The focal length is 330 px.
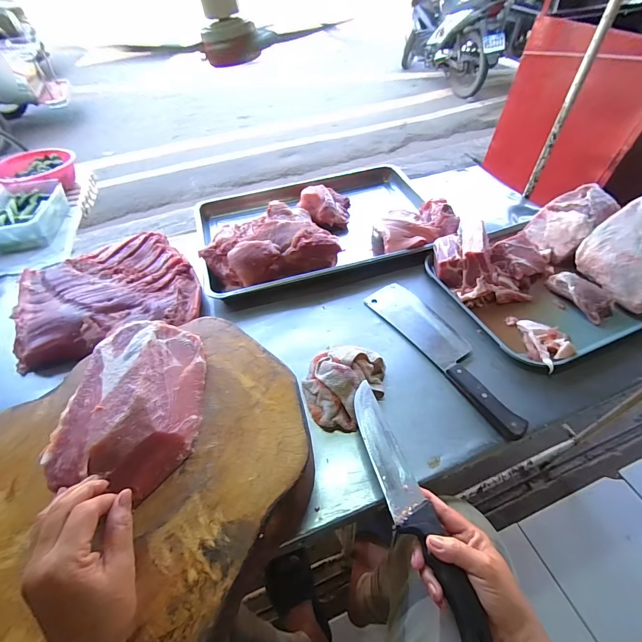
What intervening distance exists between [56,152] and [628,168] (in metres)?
2.062

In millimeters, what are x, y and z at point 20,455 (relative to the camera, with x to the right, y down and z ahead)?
(-372, 166, 411)

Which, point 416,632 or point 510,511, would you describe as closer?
point 416,632

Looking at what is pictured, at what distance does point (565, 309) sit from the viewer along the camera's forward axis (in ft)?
2.110

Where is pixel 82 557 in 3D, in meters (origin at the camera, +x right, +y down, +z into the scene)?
(-0.186, 0.185, 0.260)

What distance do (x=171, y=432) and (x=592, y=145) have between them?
5.379ft

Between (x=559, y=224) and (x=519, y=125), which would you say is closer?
(x=559, y=224)

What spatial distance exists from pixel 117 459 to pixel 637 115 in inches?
66.15

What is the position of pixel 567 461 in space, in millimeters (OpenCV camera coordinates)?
(878, 502, 1182)

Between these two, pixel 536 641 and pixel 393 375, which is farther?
pixel 393 375

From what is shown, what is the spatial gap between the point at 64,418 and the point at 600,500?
1.403m

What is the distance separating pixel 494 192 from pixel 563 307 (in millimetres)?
511

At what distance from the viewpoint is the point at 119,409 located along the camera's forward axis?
0.370 m

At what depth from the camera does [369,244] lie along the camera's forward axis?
84.9cm

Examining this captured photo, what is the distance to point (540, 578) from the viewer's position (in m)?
0.930

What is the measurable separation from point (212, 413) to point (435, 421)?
1.110 ft

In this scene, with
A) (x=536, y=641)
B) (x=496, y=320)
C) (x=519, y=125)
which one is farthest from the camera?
(x=519, y=125)

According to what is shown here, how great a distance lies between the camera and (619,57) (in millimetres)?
1042

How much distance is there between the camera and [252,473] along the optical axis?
15.32 inches

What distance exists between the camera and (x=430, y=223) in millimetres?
789

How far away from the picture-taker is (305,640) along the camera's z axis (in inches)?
25.06

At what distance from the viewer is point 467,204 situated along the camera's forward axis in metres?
1.047

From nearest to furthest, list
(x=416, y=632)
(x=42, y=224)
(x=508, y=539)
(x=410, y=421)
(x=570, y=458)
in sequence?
(x=416, y=632), (x=410, y=421), (x=42, y=224), (x=508, y=539), (x=570, y=458)
